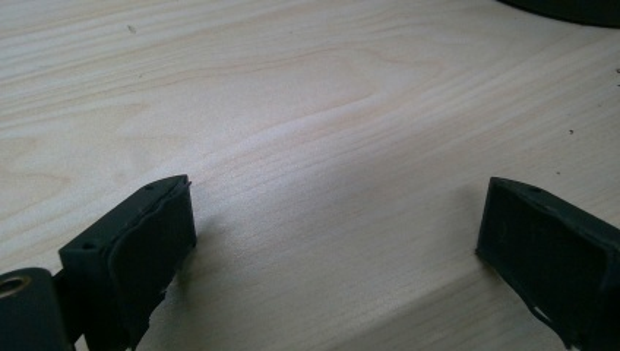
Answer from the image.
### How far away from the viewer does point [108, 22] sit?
14.3 cm.

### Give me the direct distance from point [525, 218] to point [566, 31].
12.0 cm.

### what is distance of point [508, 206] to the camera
7.8 cm.

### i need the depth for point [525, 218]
7.3 cm.

